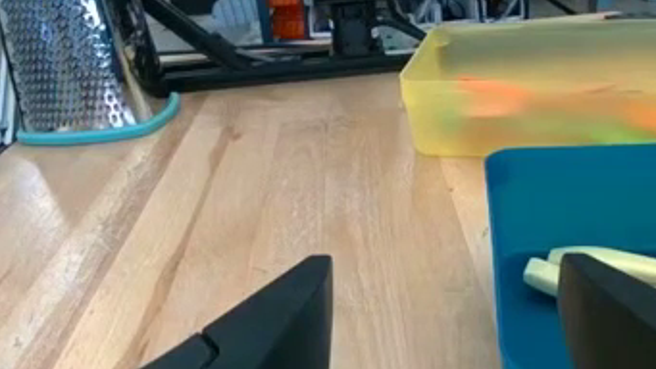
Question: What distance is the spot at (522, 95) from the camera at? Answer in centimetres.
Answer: Around 48.3 cm

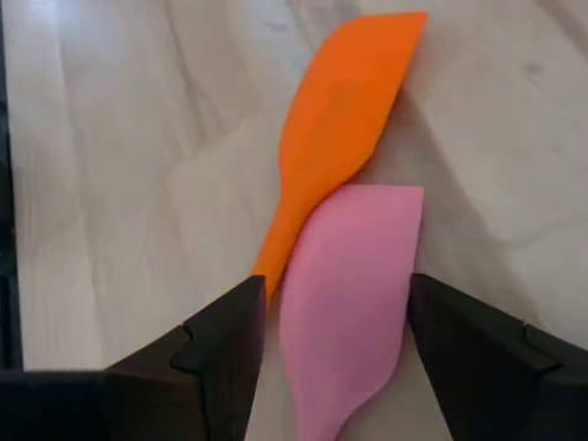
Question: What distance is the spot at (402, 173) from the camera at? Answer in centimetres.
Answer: Around 10.8 cm

